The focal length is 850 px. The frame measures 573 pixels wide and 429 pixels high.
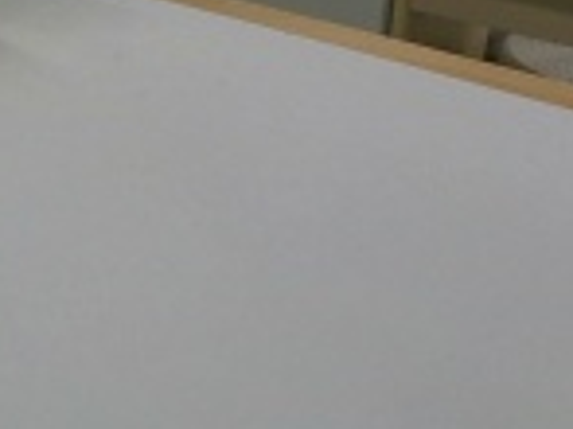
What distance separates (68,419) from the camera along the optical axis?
0.735 ft

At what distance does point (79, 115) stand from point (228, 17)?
0.219m

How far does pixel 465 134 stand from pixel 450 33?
1.381m

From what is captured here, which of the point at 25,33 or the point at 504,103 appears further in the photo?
the point at 25,33

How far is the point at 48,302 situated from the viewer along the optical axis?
266 millimetres

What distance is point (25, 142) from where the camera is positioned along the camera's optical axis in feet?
1.179

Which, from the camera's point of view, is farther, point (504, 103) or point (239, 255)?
point (504, 103)

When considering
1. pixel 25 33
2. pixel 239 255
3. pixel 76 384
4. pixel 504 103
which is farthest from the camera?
pixel 25 33

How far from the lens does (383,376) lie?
248 mm

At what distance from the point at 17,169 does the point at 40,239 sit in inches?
2.09

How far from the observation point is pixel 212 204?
0.326 m

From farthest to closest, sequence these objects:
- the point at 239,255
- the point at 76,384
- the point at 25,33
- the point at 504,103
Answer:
the point at 25,33
the point at 504,103
the point at 239,255
the point at 76,384

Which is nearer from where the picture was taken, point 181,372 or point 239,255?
point 181,372

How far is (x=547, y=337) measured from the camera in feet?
0.883

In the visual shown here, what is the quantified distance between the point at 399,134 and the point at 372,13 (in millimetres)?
1253

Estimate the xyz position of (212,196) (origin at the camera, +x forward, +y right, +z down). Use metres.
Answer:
(0.330, -0.029, -0.007)

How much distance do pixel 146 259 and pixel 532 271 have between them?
135 millimetres

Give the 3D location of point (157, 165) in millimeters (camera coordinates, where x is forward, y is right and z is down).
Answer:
(349, -53, -20)

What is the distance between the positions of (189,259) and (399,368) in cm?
8.3

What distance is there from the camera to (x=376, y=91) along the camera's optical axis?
1.432 ft

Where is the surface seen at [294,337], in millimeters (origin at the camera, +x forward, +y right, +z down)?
(260, 2, 37)

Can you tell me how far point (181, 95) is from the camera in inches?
16.22

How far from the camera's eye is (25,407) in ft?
0.743
